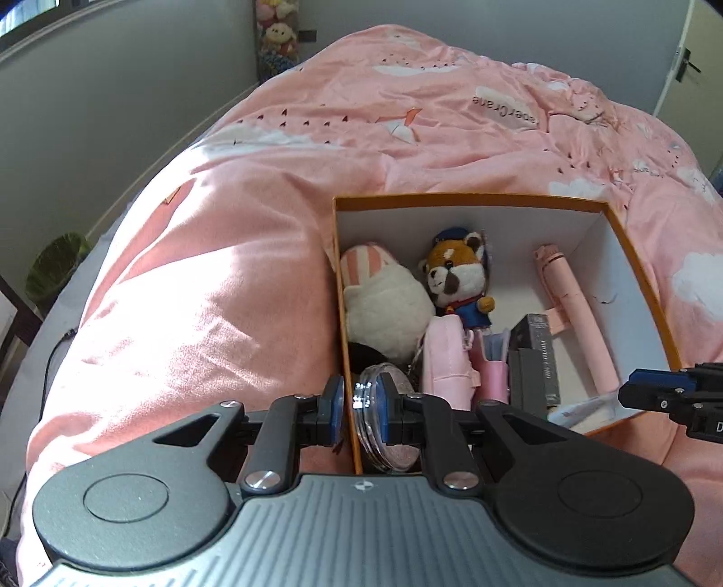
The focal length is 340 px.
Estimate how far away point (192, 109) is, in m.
1.375
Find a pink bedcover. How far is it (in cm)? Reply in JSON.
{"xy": [212, 298], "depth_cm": 20.6}
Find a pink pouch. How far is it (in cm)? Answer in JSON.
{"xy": [450, 378], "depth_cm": 22.1}
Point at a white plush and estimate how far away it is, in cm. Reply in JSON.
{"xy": [390, 310], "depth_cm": 27.4}
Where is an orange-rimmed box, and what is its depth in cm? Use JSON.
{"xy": [586, 229], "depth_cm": 32.6}
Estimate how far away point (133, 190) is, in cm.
120.9
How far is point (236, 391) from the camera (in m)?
0.179
